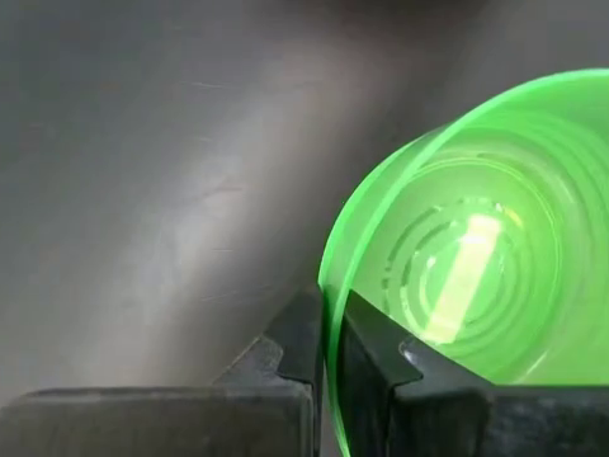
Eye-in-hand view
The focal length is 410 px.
Tell me the distance from the camera to the bowl at column 543, row 241. [centimeters] 15.2 cm or so.
The spot at column 445, row 373 — depth, in centimeters? Approximately 6.2 cm.
What's the as-the-crow-flies distance from the bowl at column 543, row 241 to the spot at column 530, row 345, in centimeters? About 3.9 cm apart.
Between the spot at column 26, row 173 and the spot at column 445, row 373, what's the distance, in centimeters? It comes to 25.3 cm.
Please estimate how far the spot at column 130, row 84 lies from the spot at column 302, row 324. [centimeters] 22.1 cm
